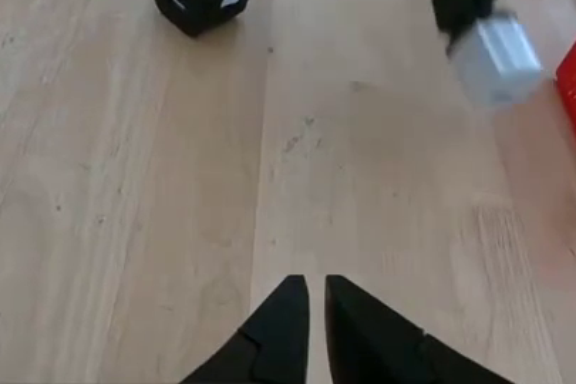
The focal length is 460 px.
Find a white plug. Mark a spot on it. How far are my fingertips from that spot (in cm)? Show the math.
Where the fingertips would meet: at (314, 292), depth ~ 10.9 cm
White plug: at (495, 60), depth ~ 20.8 cm
Forward = object depth - fingertip depth = 20.8 - 10.9 = 9.9 cm
Right of the fingertips ~ 9.2 cm
Down from the fingertips ~ -8.8 cm
Straight-line distance = sqrt(forward**2 + right**2 + down**2) = sqrt(9.9**2 + 9.2**2 + (-8.8)**2) = 16.1 cm
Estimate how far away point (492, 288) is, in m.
0.211
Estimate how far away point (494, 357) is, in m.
0.192
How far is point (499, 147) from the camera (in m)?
0.266
